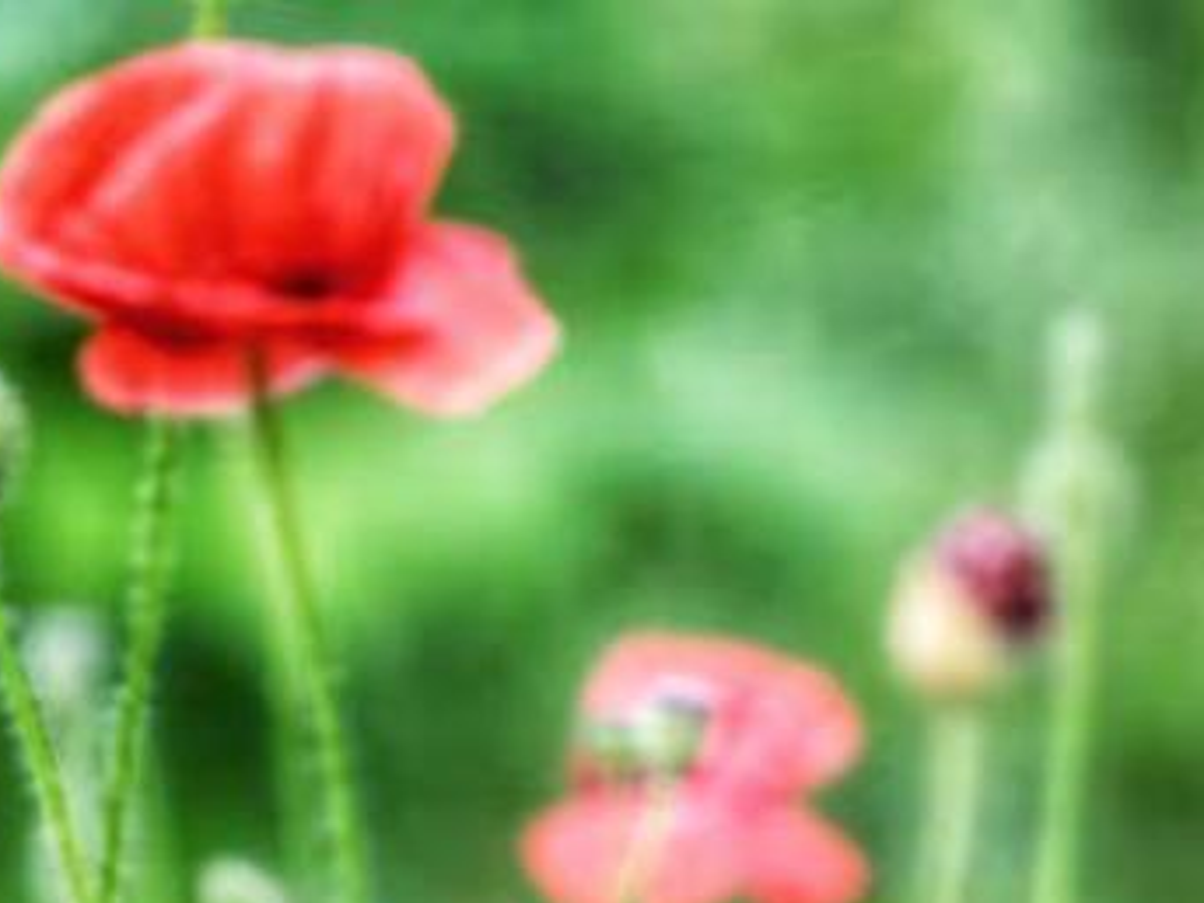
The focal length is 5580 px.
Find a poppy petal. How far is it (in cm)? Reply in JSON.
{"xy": [183, 372], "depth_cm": 68.8}
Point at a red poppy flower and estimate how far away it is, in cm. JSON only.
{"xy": [264, 232], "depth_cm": 68.0}
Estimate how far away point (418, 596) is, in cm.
126.1
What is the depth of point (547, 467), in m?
1.253
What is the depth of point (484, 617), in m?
1.276
